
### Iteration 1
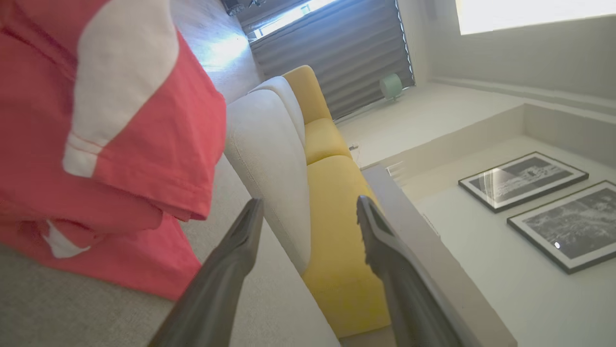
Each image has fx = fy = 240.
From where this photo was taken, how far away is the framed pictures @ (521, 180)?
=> Roughly 1.56 meters.

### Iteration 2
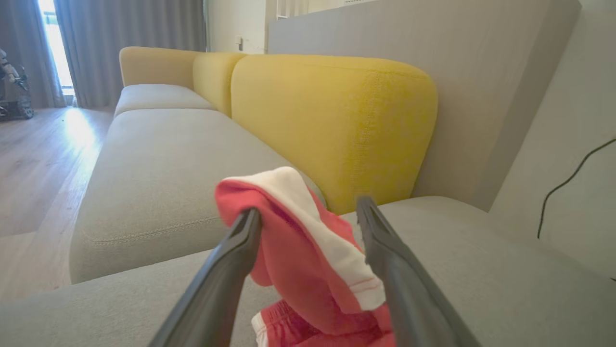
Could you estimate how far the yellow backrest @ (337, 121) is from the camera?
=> Roughly 0.63 meters.
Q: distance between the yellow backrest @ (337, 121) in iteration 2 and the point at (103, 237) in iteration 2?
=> Roughly 0.56 meters.
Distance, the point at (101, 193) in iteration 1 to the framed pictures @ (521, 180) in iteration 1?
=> Roughly 2.13 meters.

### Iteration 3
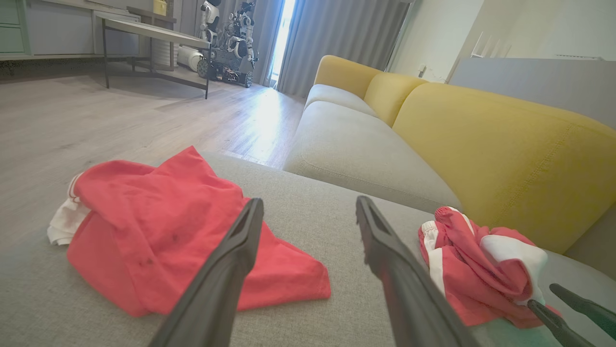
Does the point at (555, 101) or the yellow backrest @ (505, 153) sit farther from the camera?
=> The point at (555, 101).

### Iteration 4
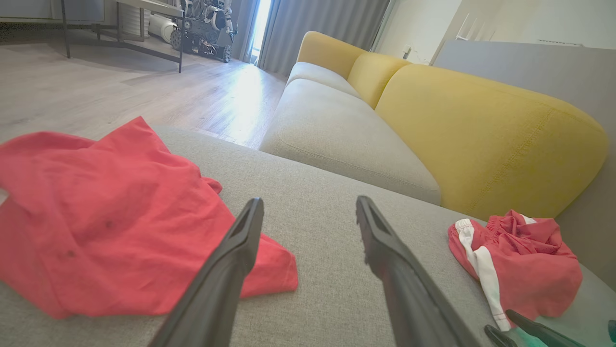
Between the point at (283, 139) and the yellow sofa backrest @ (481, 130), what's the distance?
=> Roughly 0.59 meters.
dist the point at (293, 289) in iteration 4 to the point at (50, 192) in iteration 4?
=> Roughly 0.20 meters.
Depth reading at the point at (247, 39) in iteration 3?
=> Roughly 3.00 meters.
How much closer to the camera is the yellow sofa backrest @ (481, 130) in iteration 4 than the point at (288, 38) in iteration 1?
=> 2.60 meters.
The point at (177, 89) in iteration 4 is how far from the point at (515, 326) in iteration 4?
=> Roughly 1.96 meters.
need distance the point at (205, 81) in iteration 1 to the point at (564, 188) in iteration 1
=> Roughly 2.05 meters.
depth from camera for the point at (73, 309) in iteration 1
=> Roughly 0.14 meters.
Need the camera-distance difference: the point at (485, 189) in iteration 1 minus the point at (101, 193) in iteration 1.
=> Roughly 1.50 meters.
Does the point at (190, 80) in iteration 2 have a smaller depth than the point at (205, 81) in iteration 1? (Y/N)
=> N.
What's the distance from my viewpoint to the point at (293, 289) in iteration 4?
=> Roughly 0.22 meters.
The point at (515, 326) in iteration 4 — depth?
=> Roughly 0.26 meters.
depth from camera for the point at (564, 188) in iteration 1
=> Roughly 1.38 meters.
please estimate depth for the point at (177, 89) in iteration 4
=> Roughly 1.62 meters.
